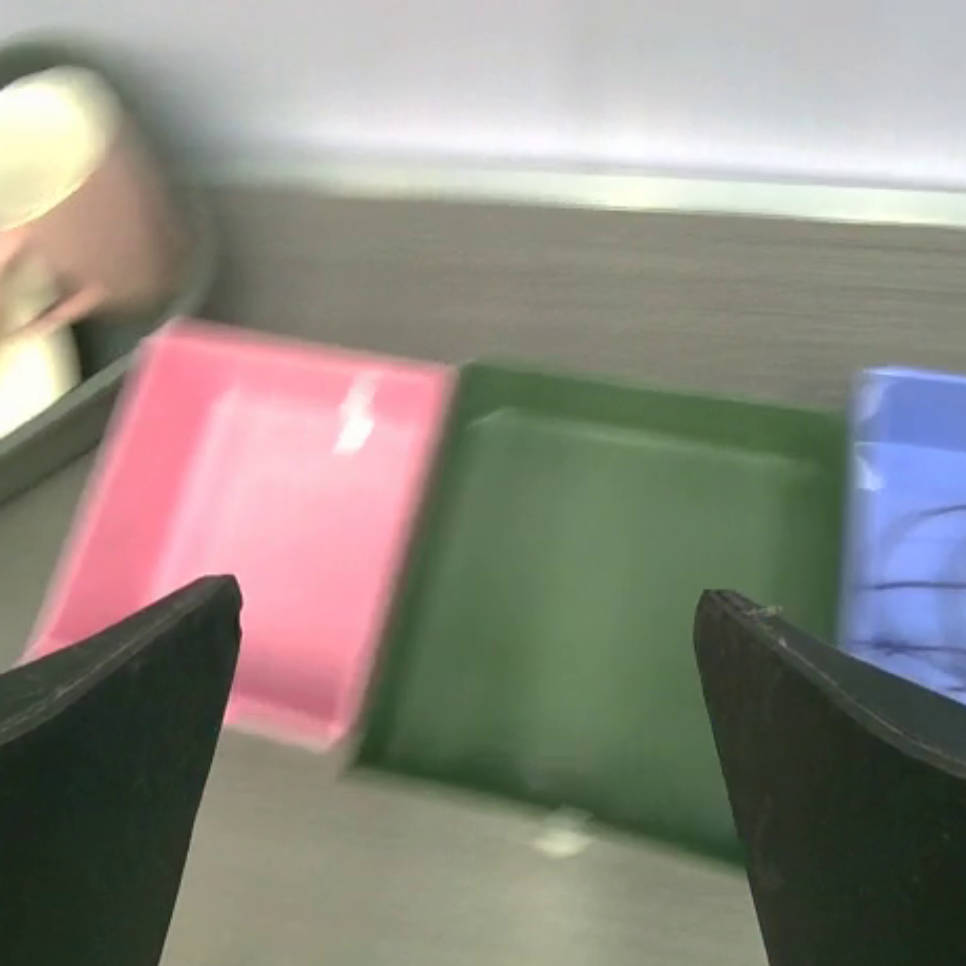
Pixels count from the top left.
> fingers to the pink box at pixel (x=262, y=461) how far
322 millimeters from the fingertips.
